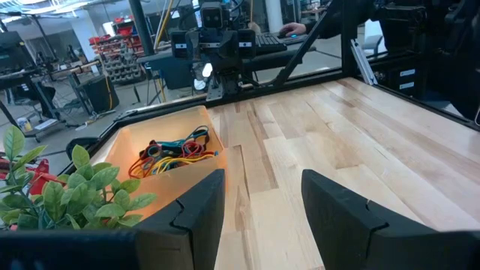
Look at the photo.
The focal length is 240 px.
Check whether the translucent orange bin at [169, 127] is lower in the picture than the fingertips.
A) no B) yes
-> A)
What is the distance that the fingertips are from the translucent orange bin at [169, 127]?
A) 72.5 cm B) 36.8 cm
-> B)
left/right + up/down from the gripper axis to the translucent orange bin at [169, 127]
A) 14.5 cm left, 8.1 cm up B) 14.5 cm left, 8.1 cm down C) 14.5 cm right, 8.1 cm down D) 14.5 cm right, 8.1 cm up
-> B)
